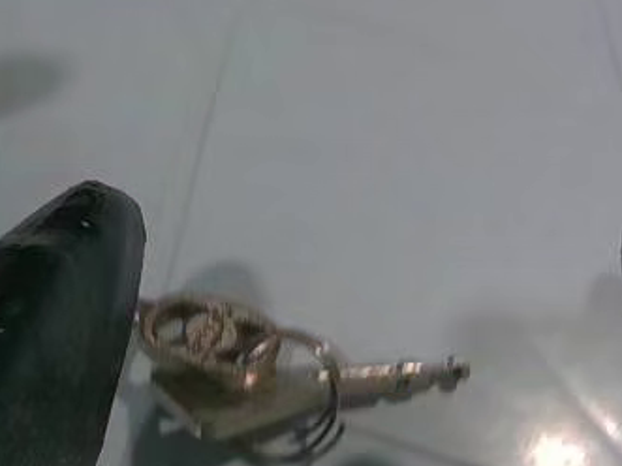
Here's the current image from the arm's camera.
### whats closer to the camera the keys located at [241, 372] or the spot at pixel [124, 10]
The keys located at [241, 372].

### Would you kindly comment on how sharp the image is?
The image is rather blurry and lacks fine detail.

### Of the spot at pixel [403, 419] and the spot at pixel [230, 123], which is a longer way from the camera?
The spot at pixel [230, 123].

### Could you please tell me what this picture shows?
It shows a small bunch of metal keys on a ring, lying on a pale, shiny surface beside a dark gripper finger.

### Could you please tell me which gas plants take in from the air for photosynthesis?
Plants take in carbon dioxide for photosynthesis.

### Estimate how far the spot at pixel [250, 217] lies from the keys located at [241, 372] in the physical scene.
1.6 inches.

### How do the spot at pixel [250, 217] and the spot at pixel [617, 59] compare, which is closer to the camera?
The spot at pixel [250, 217].

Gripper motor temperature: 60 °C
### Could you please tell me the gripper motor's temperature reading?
It is 60 °C.

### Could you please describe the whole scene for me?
A pale grey, glossy surface with thin lines across it fills most of the view. A dark gripper finger reaches in from the left, next to some brassy and silvery keys joined by a ring. A bright reflection shines near the bottom right corner.

